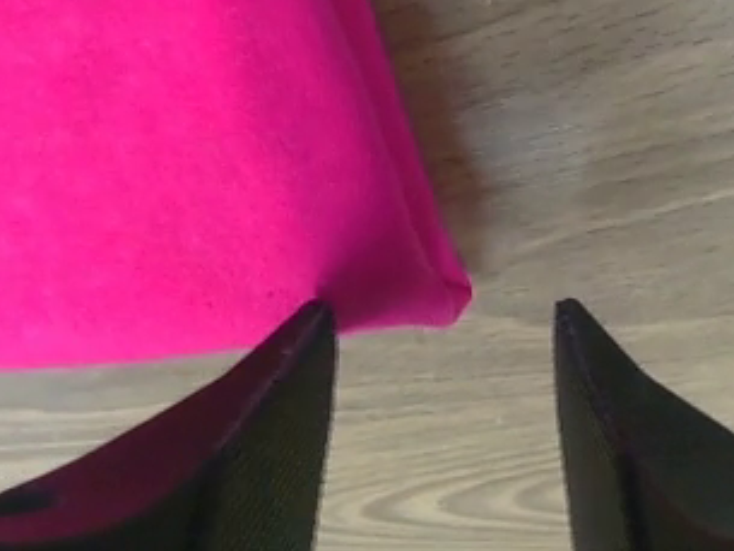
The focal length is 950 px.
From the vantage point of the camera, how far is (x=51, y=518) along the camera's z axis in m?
0.073

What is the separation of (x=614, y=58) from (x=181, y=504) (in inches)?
3.58

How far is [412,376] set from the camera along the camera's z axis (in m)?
0.201

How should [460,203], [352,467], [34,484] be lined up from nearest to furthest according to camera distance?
[34,484], [460,203], [352,467]

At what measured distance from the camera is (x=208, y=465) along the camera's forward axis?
3.47 inches

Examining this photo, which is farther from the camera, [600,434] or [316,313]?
[316,313]

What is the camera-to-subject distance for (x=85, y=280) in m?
0.162

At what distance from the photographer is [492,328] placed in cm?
18.4

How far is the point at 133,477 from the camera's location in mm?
86

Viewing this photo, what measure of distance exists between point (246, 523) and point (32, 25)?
7.8cm

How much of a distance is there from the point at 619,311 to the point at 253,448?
0.097 metres

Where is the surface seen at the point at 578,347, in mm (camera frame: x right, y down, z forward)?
(27, 9, 119)

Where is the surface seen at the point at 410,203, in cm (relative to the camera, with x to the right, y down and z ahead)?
(0.7, -1.1, 14.7)

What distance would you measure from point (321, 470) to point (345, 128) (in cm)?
4.7

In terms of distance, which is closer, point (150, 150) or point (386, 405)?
point (150, 150)

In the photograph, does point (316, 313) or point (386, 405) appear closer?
point (316, 313)

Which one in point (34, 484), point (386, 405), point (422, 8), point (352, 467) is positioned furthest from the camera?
point (352, 467)

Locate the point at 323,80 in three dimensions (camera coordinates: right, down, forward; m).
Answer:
(-0.006, -0.027, 0.130)

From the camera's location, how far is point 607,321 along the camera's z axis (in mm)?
176

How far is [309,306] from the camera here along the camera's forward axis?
0.147 m

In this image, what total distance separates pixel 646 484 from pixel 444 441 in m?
0.140

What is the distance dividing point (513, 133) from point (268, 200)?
4.0 centimetres

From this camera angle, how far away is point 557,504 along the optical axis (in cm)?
22.6
